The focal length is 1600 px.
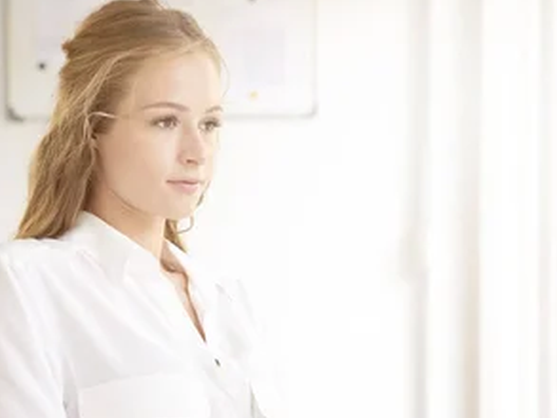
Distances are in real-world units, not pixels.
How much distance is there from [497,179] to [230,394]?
3012mm

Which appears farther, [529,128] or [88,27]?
[529,128]

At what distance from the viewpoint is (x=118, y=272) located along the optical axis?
5.72 ft

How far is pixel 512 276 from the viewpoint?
4.48 metres

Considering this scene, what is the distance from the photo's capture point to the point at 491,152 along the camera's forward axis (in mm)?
4707

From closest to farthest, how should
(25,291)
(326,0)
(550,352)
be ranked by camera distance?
(25,291) < (550,352) < (326,0)

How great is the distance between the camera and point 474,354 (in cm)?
490

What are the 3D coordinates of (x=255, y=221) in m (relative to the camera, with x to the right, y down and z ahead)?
(-0.07, 0.04, 5.06)

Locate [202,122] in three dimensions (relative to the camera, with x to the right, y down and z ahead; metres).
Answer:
(-0.08, -0.10, 1.78)

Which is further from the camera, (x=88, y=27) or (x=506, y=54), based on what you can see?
(x=506, y=54)

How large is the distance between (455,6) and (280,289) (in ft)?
3.37

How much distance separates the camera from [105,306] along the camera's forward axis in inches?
67.4

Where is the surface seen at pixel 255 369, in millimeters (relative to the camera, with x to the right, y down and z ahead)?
(-26, 182, 1808)

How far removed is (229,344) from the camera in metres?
1.83

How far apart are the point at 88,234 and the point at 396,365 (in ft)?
11.1

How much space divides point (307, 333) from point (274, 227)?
0.35 meters

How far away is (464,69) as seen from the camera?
496 centimetres

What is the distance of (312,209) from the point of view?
5.05 m

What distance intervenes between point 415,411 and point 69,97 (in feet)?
11.1

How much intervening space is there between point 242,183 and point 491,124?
0.82 metres

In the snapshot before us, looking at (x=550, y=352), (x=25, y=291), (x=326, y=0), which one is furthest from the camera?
(x=326, y=0)

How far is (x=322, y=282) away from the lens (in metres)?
5.06
